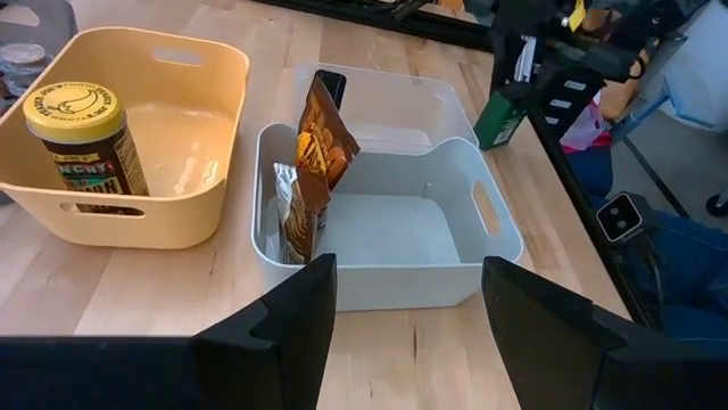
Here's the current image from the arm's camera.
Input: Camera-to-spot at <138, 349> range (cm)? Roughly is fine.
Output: Roughly 3 cm from the viewpoint.
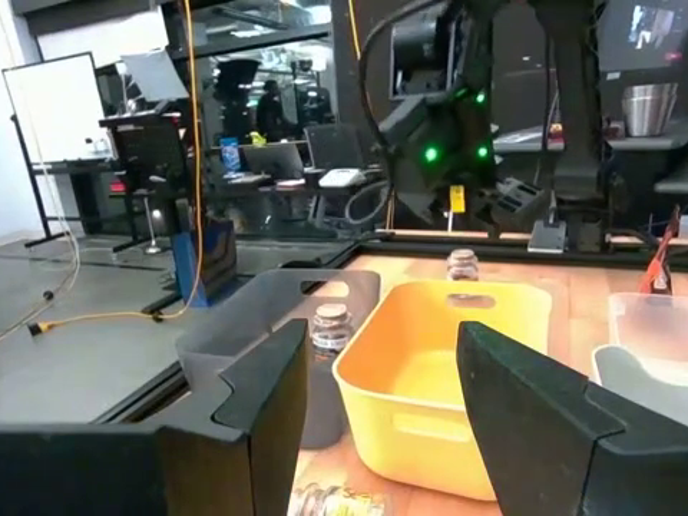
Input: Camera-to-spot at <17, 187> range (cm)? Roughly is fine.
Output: Roughly 419 cm from the viewpoint.
